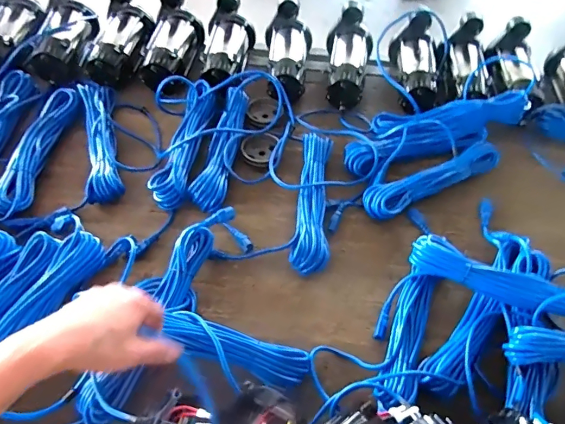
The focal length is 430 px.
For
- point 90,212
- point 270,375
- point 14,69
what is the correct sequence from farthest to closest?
point 14,69 → point 90,212 → point 270,375

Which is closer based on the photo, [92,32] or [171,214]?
[171,214]

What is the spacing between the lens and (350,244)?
864 millimetres

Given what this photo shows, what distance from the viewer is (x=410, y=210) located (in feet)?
2.903

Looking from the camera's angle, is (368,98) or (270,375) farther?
(368,98)

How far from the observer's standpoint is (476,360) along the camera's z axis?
683 millimetres

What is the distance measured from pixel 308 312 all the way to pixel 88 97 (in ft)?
2.308

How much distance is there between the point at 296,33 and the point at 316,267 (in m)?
0.686

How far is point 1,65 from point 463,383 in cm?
121.2

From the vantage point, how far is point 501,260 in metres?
0.785

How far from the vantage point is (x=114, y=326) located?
0.389 metres

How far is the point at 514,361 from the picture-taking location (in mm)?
636

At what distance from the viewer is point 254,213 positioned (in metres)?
0.902

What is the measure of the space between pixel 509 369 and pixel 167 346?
54.2cm

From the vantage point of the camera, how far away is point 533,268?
738 millimetres

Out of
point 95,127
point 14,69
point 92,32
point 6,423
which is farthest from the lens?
point 92,32

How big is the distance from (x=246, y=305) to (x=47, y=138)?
23.42 inches

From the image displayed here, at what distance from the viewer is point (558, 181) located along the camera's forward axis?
99.7 centimetres

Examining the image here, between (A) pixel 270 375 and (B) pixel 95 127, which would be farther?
(B) pixel 95 127

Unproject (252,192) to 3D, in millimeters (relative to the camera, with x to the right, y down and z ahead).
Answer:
(-62, -39, 931)

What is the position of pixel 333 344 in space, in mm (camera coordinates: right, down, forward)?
(86, 223, 712)

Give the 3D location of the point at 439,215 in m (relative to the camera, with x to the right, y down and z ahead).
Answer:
(0.341, 0.008, 0.926)

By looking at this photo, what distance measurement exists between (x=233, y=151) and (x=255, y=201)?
125 mm
